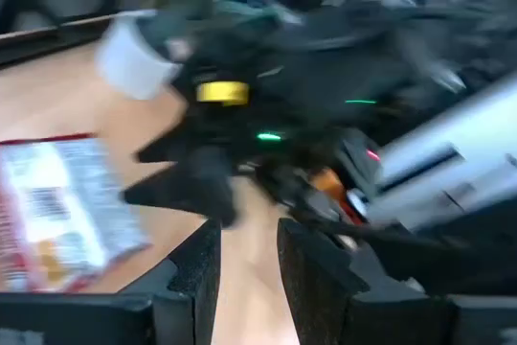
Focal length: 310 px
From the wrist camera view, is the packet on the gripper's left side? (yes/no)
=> Yes
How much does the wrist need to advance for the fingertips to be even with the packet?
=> Approximately 4.5 inches
